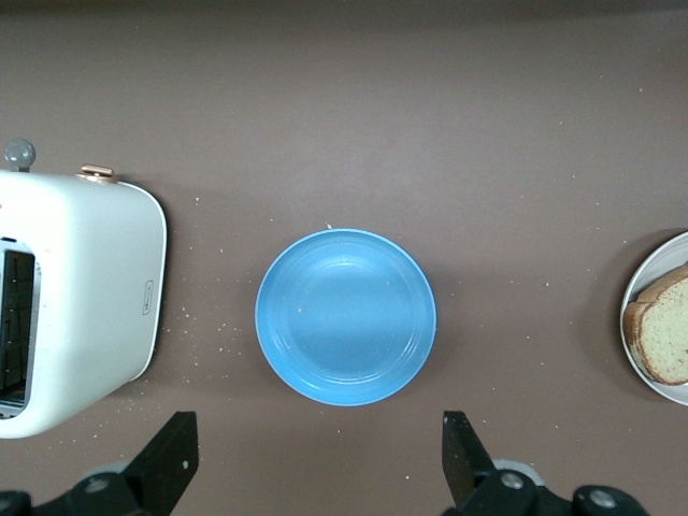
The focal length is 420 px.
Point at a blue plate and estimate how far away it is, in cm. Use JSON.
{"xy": [346, 316], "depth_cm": 47.2}
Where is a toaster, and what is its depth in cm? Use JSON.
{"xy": [75, 300], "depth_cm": 33.7}
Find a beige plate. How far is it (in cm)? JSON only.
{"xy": [648, 271], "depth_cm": 44.6}
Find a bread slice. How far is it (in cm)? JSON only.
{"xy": [663, 341], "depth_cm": 42.8}
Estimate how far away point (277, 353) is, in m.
0.474
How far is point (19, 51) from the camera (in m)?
0.468
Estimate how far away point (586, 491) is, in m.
0.099
